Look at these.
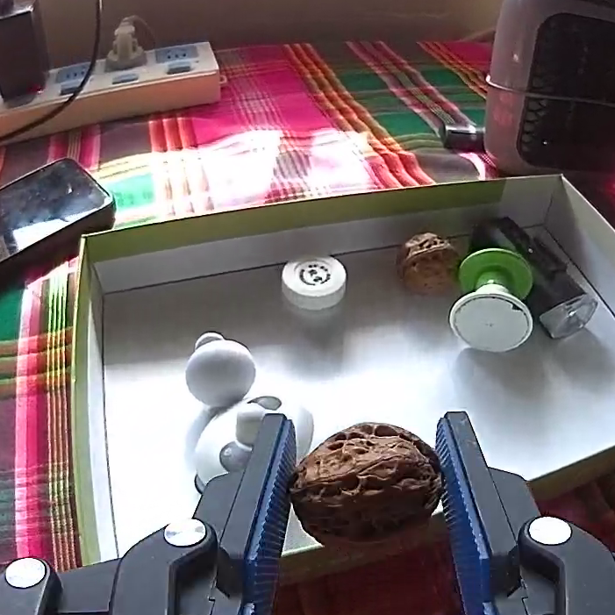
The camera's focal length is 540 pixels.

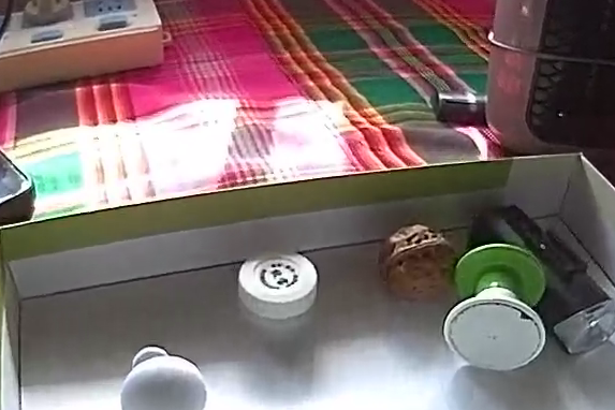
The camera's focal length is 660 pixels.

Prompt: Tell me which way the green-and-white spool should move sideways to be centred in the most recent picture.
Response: left

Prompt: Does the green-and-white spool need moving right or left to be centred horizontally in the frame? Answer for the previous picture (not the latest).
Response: left

